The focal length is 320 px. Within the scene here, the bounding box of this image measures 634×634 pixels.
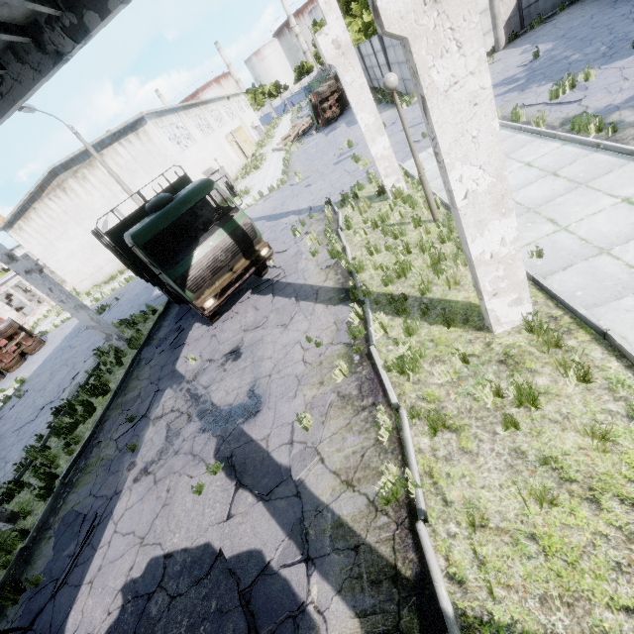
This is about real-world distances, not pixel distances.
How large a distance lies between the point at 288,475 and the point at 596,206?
7.28 metres

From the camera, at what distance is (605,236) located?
5273mm

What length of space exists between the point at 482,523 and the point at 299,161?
24964 millimetres

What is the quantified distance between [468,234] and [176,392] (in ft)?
26.9

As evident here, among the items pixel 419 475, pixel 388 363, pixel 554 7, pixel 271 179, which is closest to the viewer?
pixel 419 475

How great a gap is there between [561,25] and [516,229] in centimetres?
1870

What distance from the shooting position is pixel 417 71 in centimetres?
300

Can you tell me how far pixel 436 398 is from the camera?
4.77m

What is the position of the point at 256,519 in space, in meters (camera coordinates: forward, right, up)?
(4.84, -0.93, -3.10)

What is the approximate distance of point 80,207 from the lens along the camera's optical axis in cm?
2617

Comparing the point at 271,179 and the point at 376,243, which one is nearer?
the point at 376,243

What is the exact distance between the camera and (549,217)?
6.26 m

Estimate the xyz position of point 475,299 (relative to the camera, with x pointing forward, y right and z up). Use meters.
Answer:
(5.74, 2.86, 0.31)

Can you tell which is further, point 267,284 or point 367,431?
point 267,284

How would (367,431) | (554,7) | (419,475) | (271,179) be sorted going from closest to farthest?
1. (419,475)
2. (367,431)
3. (554,7)
4. (271,179)

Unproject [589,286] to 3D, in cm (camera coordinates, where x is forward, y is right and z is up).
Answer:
(478, 411, 46)

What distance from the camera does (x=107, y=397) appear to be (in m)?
11.0

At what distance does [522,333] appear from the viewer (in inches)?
189

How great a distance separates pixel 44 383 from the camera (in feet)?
54.0

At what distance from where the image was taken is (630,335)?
3957 millimetres

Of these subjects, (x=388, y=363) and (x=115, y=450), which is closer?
(x=388, y=363)

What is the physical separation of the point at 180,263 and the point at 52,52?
6.04m

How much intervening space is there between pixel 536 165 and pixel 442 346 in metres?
5.78
